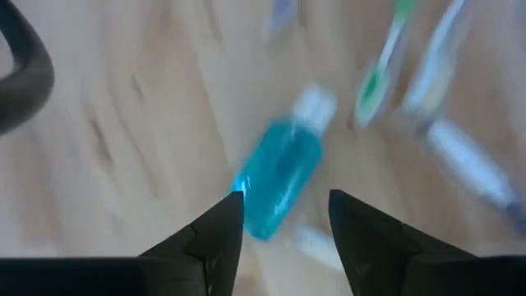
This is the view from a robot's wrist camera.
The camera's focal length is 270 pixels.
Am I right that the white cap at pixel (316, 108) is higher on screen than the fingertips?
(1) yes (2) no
(1) yes
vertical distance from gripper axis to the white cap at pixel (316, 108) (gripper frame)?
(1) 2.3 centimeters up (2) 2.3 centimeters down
(1) 2.3 centimeters up
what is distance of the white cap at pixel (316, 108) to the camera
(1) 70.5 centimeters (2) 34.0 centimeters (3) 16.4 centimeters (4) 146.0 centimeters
(3) 16.4 centimeters
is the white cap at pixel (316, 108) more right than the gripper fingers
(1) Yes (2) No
(1) Yes
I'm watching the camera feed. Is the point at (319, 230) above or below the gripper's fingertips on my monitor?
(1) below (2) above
(1) below
